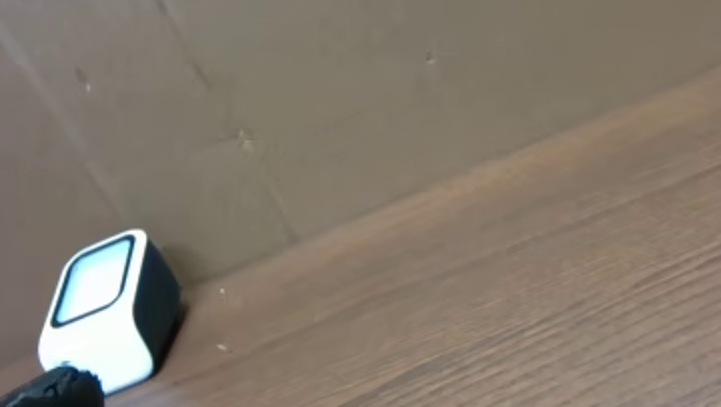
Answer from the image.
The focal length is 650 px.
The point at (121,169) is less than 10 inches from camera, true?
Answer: No
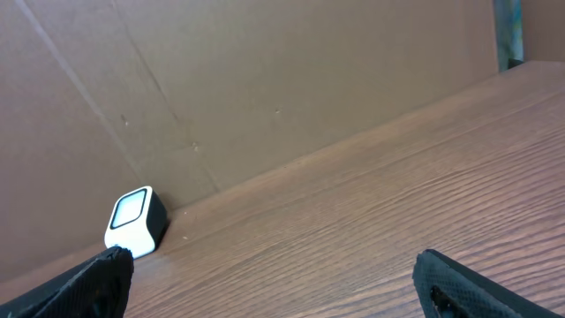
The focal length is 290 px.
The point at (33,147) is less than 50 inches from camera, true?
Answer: Yes
